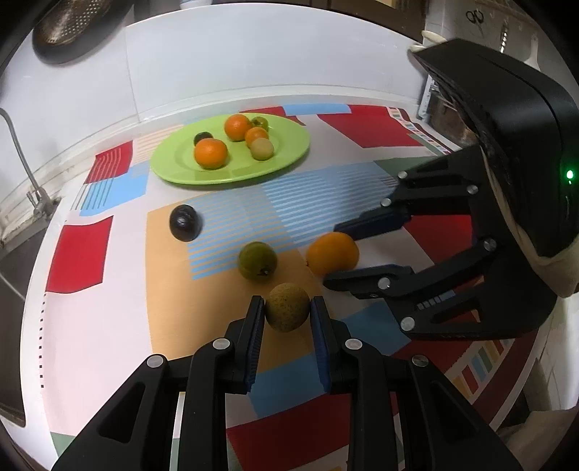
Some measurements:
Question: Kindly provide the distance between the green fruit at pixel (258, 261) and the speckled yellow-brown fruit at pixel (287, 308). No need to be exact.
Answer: 4 centimeters.

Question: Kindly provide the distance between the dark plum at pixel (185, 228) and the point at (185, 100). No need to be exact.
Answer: 30 centimeters.

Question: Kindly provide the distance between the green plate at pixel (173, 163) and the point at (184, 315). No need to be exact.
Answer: 20 centimeters.

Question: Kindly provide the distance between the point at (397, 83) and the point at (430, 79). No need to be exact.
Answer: 11 centimeters.

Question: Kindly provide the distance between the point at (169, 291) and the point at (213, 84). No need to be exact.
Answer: 36 centimeters.

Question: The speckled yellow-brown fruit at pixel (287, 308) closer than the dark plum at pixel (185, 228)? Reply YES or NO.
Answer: YES.

